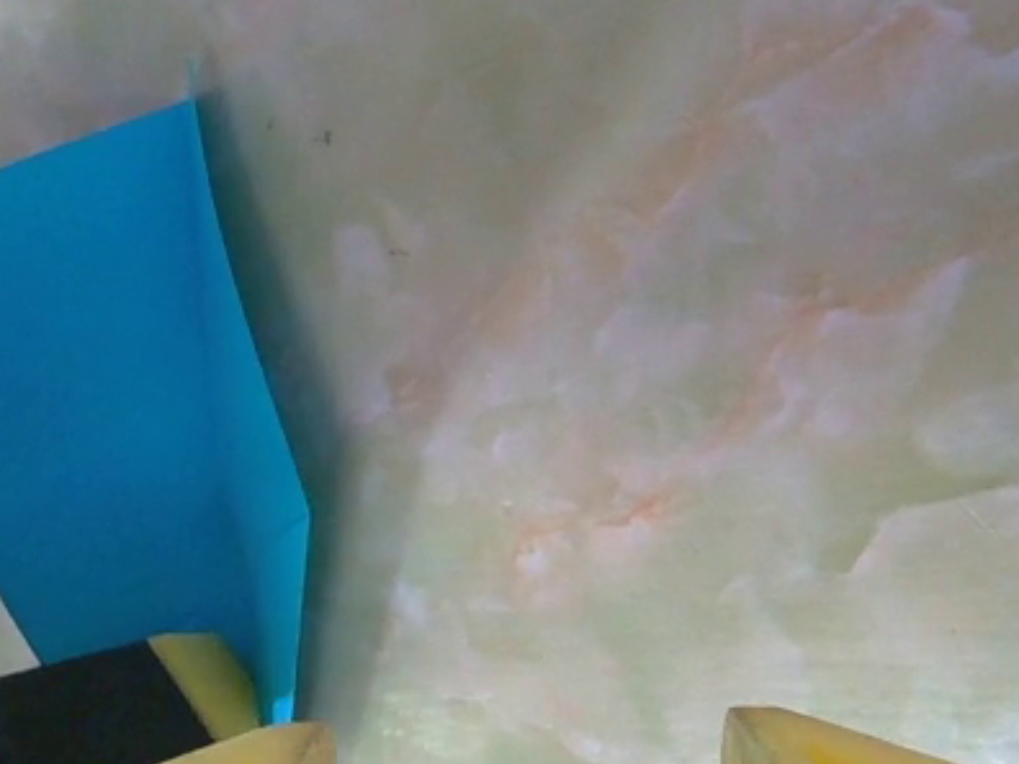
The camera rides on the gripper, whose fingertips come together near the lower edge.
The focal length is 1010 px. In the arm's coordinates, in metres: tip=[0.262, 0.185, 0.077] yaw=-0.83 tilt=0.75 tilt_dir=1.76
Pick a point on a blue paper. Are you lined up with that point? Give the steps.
Blue paper: at (42, 315)
Spot straight below the gripper: (810, 593)
Offset right in the picture ≈ -0.146 m
Offset up in the picture ≈ 0.042 m
Picture right, in the arm's axes = (cos(yaw), sin(yaw)) = (cos(-0.83), sin(-0.83)) = (0.675, -0.738)
Picture up, in the arm's axes = (-sin(yaw), cos(yaw)) = (0.738, 0.675)
Move = offset right × picture right + offset up × picture up = -0.146 × (0.675, -0.738) + 0.042 × (0.738, 0.675) = (-0.068, 0.136) m
Goal = tip + move = (0.262, 0.185) + (-0.068, 0.136) = (0.194, 0.321) m
Distance to move = √((-0.068)² + 0.136²) = 0.152 m
Lined up (within 0.02 m)? 0.152 ≥ 0.02, so no
